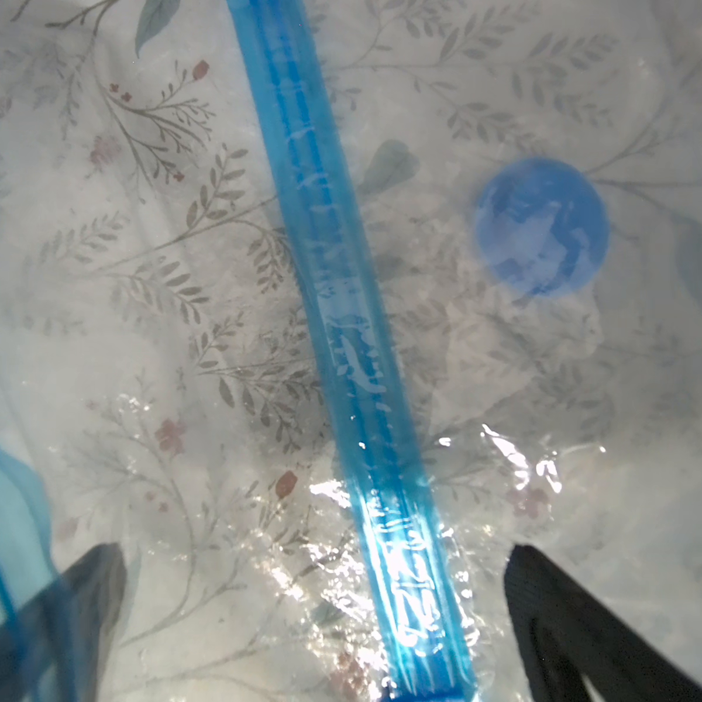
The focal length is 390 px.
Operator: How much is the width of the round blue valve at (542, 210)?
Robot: 56 mm.
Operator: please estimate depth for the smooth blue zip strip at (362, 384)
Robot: 157 mm.
